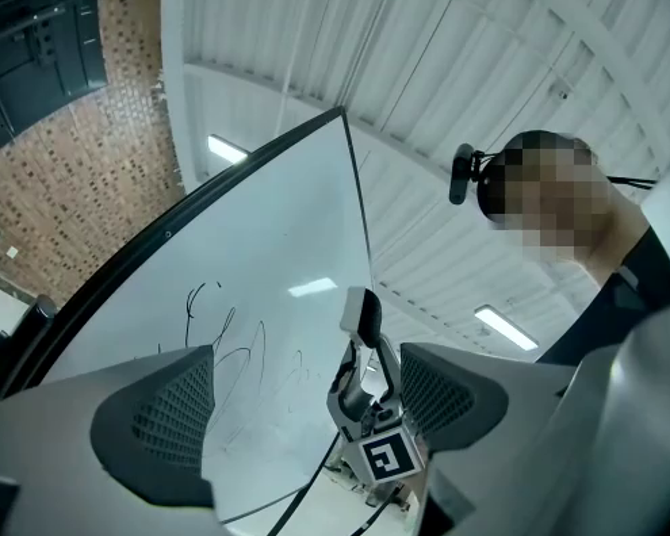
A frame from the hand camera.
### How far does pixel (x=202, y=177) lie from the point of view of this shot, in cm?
255.6 cm

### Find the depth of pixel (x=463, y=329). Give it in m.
2.930 m

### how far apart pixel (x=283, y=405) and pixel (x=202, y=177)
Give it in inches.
131.8 in

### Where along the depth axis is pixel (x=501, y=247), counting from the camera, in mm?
1704 mm

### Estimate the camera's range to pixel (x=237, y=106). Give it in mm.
1512 mm

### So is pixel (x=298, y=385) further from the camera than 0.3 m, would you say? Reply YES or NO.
YES

